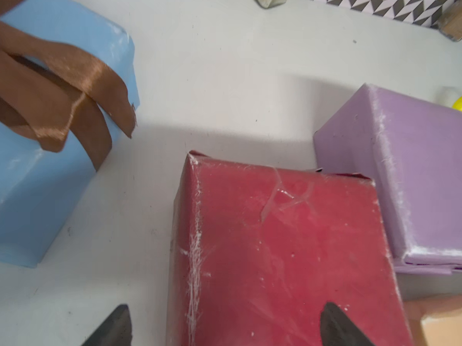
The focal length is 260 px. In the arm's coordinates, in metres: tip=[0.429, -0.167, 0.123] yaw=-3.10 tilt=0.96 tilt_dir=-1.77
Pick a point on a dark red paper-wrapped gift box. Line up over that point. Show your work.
Dark red paper-wrapped gift box: at (280, 246)
Where the gripper would land: (185, 301)
Error right in the image ≈ 0.053 m
Error up in the image ≈ 0.025 m
Image right, in the arm's axes = (cos(yaw), sin(yaw)) = (cos(-3.10), sin(-3.10)) = (-0.999, -0.042)
Image up, in the arm's axes = (-sin(yaw), cos(yaw)) = (0.042, -0.999)
Move = error right · image right + error up · image up = 0.053 · (-0.999, -0.042) + 0.025 · (0.042, -0.999) = (-0.052, -0.027) m
Goal = tip + move = (0.429, -0.167) + (-0.052, -0.027) = (0.377, -0.194) m
Distance to move = √((-0.052)² + (-0.027)²) = 0.059 m
Lined up already (within 0.02 m)? 0.059 ≥ 0.02, so no
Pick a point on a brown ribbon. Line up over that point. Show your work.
Brown ribbon: at (45, 103)
Where the gripper would land: (185, 301)
Error right in the image ≈ -0.072 m
Error up in the image ≈ 0.076 m
Image right, in the arm's axes = (cos(yaw), sin(yaw)) = (cos(-3.10), sin(-3.10)) = (-0.999, -0.042)
Image up, in the arm's axes = (-sin(yaw), cos(yaw)) = (0.042, -0.999)
Move = error right · image right + error up · image up = -0.072 · (-0.999, -0.042) + 0.076 · (0.042, -0.999) = (0.075, -0.073) m
Goal = tip + move = (0.429, -0.167) + (0.075, -0.073) = (0.504, -0.240) m
Distance to move = √(0.075² + (-0.073)²) = 0.105 m
Lined up already (within 0.02 m)? 0.105 ≥ 0.02, so no
